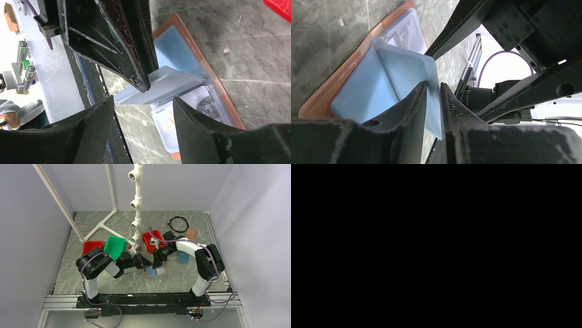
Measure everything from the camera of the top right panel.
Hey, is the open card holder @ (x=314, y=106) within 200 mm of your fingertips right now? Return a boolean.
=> true
